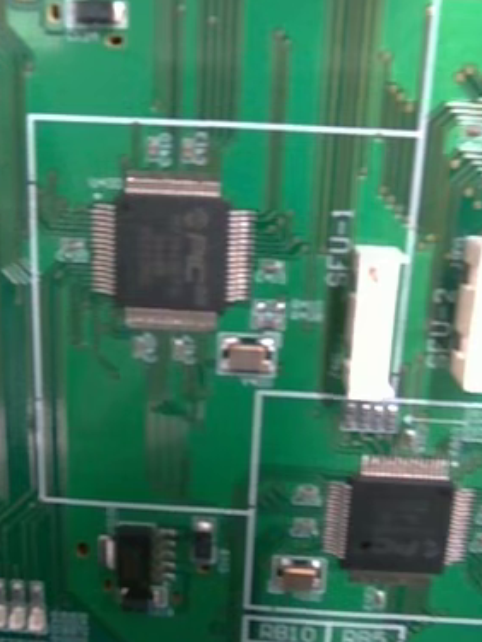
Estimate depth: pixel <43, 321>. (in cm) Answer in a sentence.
I'd say 6.1 cm.
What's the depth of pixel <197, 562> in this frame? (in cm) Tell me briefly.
Maybe 6.6 cm.
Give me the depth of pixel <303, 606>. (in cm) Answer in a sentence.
The depth is 6.8 cm.
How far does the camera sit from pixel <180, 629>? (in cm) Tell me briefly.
Maybe 6.9 cm.
